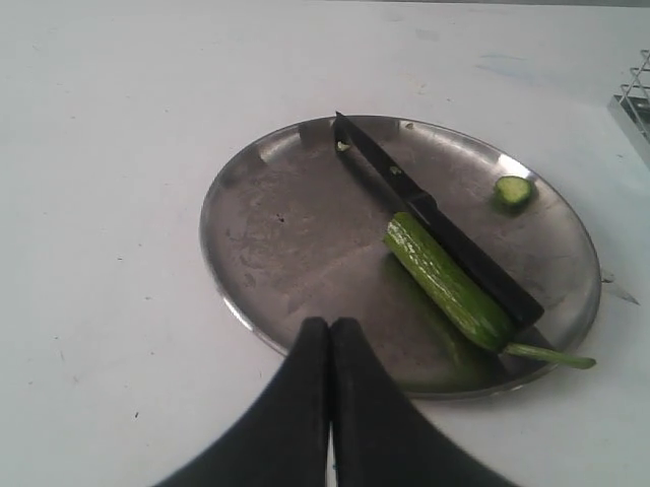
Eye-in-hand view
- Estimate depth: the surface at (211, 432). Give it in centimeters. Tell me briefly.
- The depth is 23.2 cm.
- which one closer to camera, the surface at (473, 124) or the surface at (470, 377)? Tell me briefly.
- The surface at (470, 377), it seems.
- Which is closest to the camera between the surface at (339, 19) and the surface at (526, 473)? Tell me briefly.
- The surface at (526, 473).
